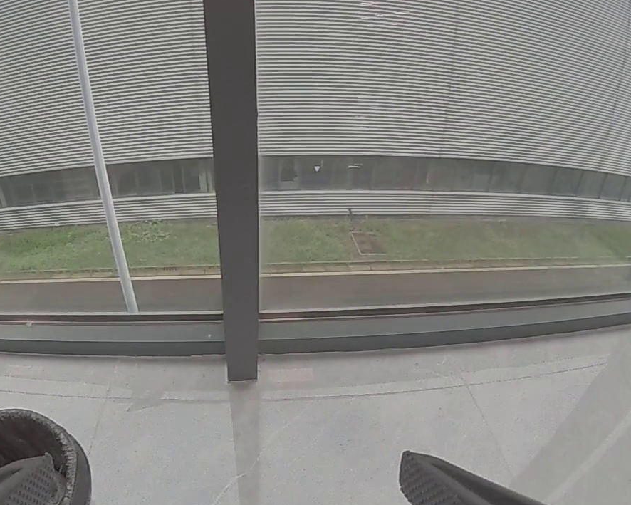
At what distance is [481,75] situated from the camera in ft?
2.175

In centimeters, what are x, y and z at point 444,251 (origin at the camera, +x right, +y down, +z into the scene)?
(29.6, -0.5, 85.4)

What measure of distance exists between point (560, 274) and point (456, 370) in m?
0.416

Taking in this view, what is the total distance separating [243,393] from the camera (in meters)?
0.732

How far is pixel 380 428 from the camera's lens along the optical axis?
2.276 feet

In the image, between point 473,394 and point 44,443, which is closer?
point 44,443

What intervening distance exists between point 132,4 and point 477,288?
95.9 cm

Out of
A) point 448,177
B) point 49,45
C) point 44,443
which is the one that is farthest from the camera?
point 448,177

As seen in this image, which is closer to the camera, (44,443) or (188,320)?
(44,443)

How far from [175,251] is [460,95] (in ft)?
2.102

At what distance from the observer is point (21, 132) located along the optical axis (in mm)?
547

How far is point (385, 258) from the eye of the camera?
83.8 cm

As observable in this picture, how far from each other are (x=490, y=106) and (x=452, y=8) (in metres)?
0.196

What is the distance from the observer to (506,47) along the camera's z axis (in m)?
0.641

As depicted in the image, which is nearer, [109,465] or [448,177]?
[109,465]

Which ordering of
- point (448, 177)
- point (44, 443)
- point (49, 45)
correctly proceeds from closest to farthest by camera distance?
point (44, 443), point (49, 45), point (448, 177)

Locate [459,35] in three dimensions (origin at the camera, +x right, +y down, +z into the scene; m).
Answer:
(0.273, -0.384, 0.620)

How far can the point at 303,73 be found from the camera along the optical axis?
61.0cm

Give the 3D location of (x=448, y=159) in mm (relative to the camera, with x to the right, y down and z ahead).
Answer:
(269, -184, 740)

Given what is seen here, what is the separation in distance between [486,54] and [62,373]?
1089 millimetres

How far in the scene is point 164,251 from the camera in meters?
0.729

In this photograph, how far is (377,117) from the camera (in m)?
0.675

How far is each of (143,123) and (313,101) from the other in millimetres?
306
